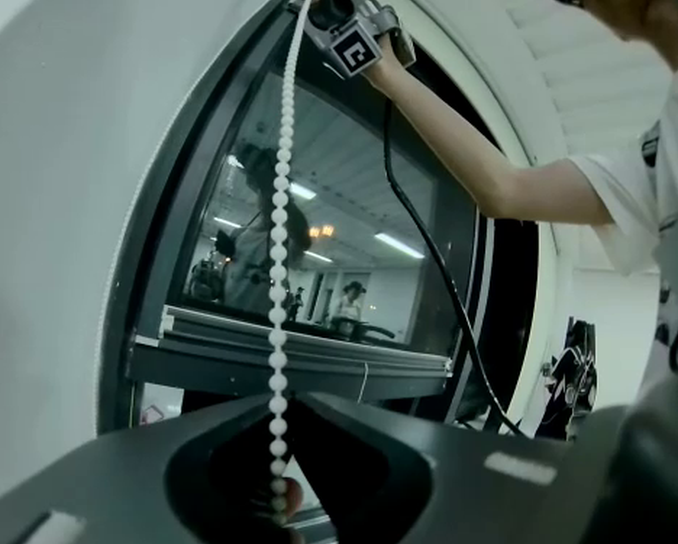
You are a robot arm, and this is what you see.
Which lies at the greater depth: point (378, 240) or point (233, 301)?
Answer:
point (378, 240)
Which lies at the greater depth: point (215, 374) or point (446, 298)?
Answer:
point (446, 298)
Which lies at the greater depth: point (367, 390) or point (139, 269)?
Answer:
point (367, 390)
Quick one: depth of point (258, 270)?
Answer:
approximately 309 mm
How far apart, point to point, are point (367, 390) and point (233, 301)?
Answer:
approximately 316 mm
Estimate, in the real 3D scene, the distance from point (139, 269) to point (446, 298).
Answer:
approximately 670 mm
